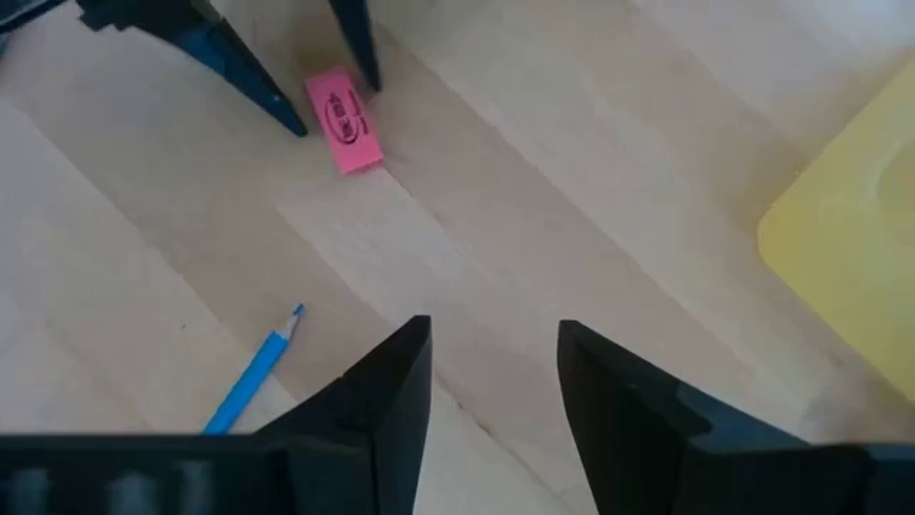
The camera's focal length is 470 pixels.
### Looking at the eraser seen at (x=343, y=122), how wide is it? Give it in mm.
19 mm

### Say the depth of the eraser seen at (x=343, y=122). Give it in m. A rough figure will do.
0.20 m

